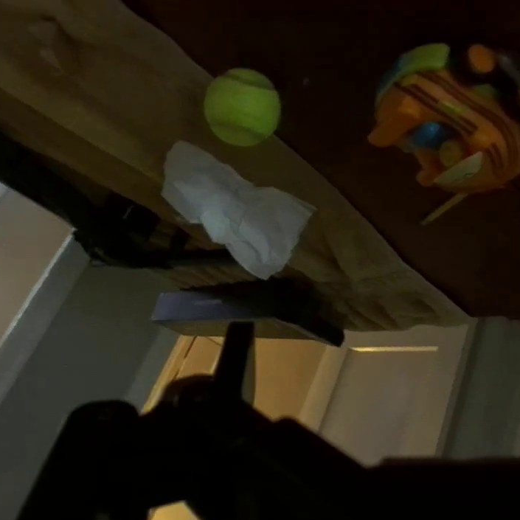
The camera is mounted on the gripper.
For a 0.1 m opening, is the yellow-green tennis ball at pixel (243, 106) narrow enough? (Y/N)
Y.
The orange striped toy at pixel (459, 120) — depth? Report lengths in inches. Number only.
13.9
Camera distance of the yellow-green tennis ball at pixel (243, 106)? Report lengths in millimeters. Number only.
426
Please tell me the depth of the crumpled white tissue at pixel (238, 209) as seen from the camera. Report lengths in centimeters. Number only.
59.4
